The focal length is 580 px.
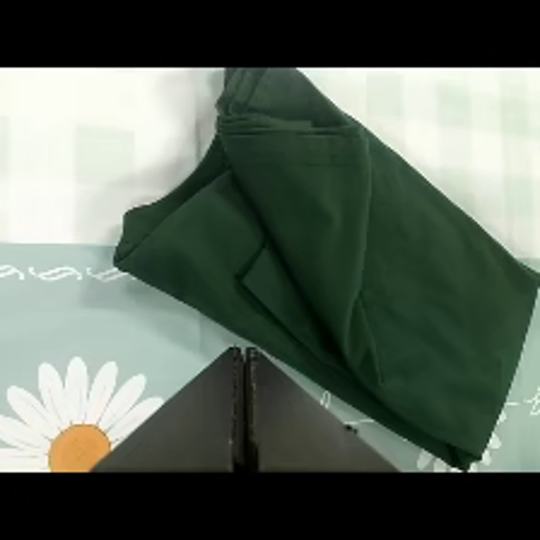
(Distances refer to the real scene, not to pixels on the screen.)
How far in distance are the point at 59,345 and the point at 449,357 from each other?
29.7 centimetres

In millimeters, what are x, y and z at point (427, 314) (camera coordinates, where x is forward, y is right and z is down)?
(457, 139, 28)

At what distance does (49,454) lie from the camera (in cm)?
35.0

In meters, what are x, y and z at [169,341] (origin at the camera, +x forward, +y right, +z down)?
(0.389, -0.055, 0.042)

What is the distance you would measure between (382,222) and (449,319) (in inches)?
3.87

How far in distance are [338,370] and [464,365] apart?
11.3cm

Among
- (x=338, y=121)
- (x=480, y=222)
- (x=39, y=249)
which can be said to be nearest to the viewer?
(x=39, y=249)

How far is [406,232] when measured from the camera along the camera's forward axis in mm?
452

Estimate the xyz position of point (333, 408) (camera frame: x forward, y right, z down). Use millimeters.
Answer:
(442, 63, 99)

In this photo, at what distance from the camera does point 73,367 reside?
36.1 cm

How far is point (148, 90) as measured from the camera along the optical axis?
15.69 inches

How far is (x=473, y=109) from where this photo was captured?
0.53 metres

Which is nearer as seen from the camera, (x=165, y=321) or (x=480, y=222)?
(x=165, y=321)

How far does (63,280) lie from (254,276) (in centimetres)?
12.7

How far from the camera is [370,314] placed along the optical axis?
1.440ft

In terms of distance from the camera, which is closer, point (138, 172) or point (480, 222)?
point (138, 172)

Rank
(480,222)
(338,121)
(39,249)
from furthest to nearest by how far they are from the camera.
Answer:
(480,222) > (338,121) > (39,249)

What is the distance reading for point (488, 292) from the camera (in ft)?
1.59

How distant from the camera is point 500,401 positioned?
48.1cm

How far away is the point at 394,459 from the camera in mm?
459

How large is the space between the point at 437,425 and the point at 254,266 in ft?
0.63

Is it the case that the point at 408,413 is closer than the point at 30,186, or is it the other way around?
the point at 30,186

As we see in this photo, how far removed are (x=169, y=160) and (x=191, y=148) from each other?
19mm
